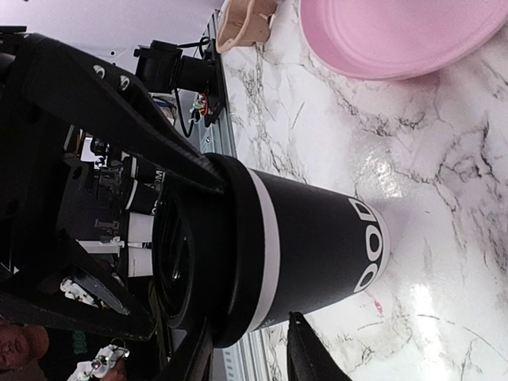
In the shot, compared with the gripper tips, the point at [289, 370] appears lower.
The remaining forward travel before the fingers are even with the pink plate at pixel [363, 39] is 14 centimetres.
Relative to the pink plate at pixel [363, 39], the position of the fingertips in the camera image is lower.
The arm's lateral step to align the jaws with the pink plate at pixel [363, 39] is 9 centimetres right.
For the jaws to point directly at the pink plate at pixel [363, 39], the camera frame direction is up.
